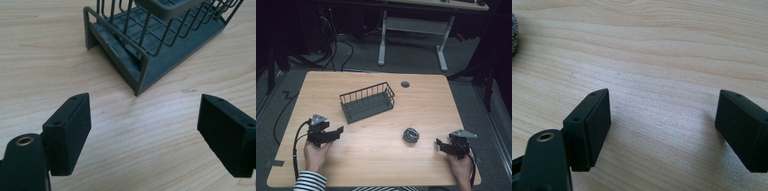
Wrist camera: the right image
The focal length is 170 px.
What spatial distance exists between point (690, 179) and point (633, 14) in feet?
0.458

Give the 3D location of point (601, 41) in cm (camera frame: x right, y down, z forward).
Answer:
(-3.1, -4.4, 14.2)

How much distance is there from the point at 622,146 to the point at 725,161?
0.059 meters

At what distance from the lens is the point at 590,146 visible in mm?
68

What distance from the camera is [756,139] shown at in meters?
0.063

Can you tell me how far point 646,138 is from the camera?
0.103 meters

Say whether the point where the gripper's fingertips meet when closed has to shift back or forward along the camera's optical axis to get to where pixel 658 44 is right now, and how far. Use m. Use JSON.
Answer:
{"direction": "forward", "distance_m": 0.028}

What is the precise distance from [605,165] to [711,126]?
2.63 inches

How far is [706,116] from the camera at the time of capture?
0.109 metres

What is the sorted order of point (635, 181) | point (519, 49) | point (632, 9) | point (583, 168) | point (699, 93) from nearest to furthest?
1. point (583, 168)
2. point (635, 181)
3. point (699, 93)
4. point (519, 49)
5. point (632, 9)

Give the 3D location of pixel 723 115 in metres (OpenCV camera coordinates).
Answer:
(0.042, 0.010, 0.084)

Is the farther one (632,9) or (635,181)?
(632,9)

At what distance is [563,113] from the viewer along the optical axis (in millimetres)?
113

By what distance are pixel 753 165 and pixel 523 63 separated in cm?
15.6

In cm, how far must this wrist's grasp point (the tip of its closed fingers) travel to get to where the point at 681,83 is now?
2.2

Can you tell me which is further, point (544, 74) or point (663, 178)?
point (544, 74)

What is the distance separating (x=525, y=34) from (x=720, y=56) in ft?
0.524

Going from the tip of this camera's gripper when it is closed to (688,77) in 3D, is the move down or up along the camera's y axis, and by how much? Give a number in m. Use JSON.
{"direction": "up", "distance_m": 0.019}

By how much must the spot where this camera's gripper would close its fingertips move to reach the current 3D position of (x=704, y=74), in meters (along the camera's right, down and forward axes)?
(0.032, -0.022, 0.013)

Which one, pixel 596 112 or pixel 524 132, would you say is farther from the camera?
pixel 524 132

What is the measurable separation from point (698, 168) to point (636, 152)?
0.117 ft

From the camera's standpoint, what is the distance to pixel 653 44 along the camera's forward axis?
139mm

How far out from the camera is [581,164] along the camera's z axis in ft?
0.224

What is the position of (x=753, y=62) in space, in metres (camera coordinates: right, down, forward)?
(0.088, -0.026, 0.129)

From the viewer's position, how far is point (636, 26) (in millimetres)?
150

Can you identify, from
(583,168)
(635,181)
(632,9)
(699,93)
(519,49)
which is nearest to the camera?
(583,168)

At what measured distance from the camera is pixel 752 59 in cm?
13.0
